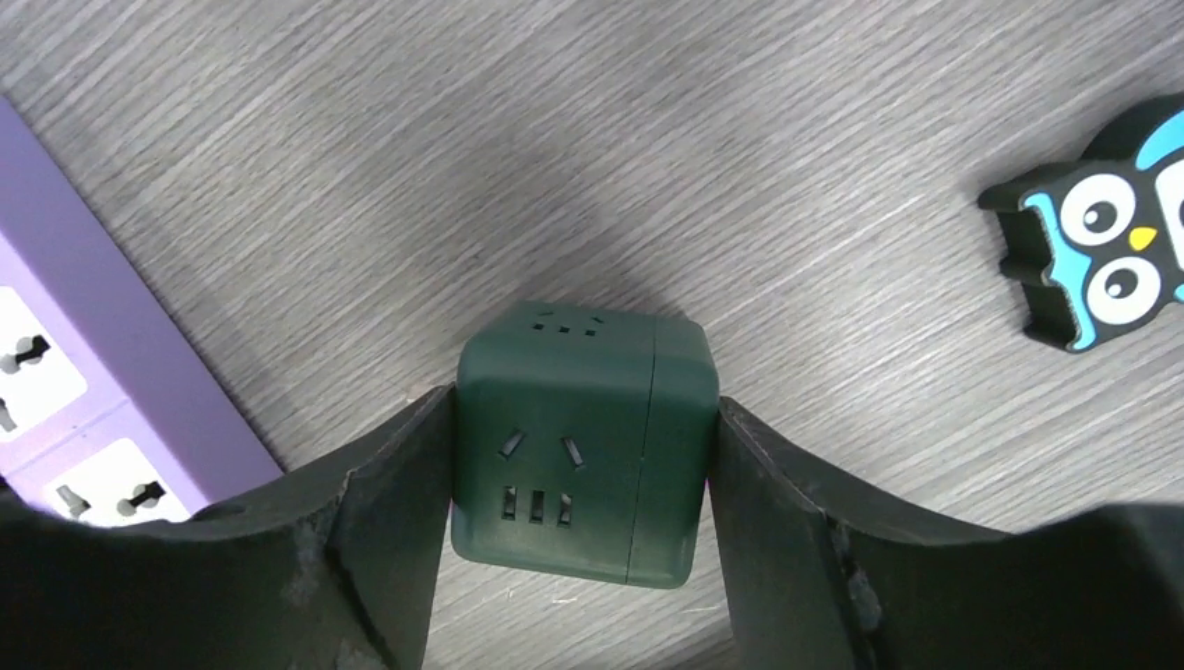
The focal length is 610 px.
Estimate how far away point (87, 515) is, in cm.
17.3
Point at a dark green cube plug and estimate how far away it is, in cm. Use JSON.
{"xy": [585, 383], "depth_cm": 12.7}
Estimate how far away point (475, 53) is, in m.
0.169
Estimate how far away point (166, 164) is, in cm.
18.0
